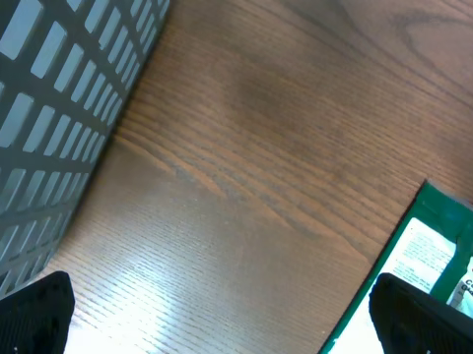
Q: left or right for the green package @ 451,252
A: right
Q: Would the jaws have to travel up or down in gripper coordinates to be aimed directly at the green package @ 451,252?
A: down
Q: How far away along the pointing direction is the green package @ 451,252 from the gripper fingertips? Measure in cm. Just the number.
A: 18.6
